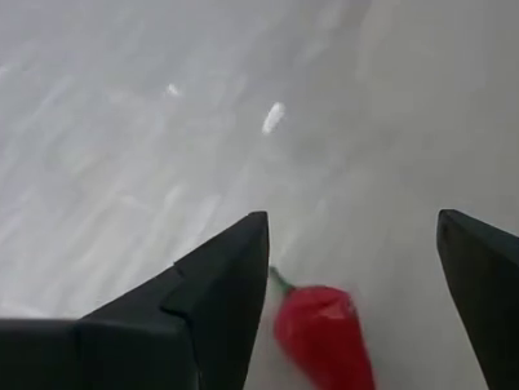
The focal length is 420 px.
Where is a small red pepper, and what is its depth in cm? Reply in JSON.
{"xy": [316, 320], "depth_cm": 12.9}
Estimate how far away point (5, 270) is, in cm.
13.7
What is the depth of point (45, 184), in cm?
15.0
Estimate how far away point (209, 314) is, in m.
0.065
